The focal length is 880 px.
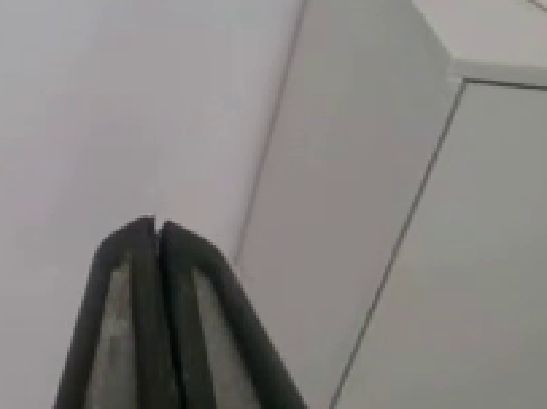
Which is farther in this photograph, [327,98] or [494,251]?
[327,98]

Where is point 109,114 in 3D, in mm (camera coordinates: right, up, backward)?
(-126, 69, -670)

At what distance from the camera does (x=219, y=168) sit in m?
0.71

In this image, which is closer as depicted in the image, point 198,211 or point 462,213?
point 462,213

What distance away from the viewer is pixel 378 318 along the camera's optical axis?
1.516ft

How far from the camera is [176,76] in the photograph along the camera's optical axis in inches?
26.12

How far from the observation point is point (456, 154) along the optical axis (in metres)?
0.41

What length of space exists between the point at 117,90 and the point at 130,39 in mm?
41

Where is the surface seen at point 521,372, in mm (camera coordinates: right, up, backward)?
(130, -92, -509)

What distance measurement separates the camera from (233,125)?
69.4cm

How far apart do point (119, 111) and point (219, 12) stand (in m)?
0.10

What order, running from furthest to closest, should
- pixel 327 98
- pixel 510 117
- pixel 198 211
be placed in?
pixel 198 211 → pixel 327 98 → pixel 510 117

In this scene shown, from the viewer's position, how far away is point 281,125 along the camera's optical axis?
2.186ft

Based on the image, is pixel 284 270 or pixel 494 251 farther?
pixel 284 270

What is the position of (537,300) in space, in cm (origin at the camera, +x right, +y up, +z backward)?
(12.8, -4.9, -47.5)

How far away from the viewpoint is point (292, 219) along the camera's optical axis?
0.61 meters

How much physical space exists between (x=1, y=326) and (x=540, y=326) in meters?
0.48

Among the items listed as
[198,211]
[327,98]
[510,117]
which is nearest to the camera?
[510,117]

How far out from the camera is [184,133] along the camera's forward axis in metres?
0.69

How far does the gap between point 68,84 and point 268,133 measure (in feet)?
0.52

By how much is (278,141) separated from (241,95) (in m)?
0.05

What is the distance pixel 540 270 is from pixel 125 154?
1.123 ft

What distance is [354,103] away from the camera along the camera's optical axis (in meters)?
0.52
